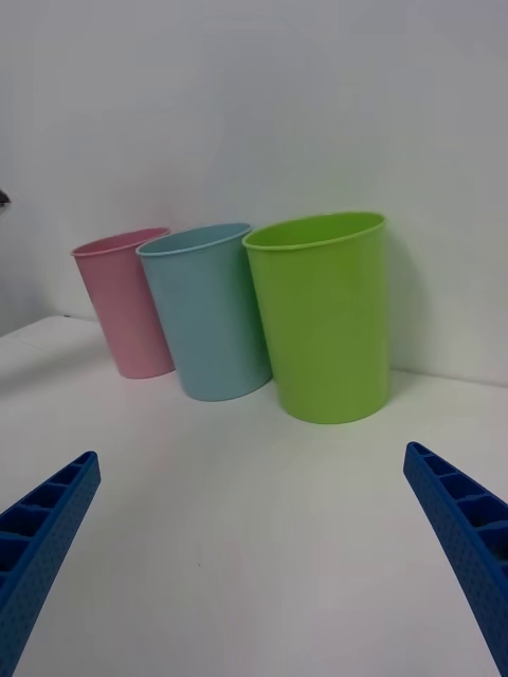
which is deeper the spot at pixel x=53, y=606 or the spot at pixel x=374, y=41 spot at pixel x=374, y=41
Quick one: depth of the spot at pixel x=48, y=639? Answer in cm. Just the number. 32.9
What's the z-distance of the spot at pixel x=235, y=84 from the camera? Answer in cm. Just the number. 54.1
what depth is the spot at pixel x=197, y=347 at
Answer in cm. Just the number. 56.7
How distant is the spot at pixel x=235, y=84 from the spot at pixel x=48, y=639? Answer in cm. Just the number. 63.1
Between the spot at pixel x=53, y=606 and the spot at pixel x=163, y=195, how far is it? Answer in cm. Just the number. 59.1
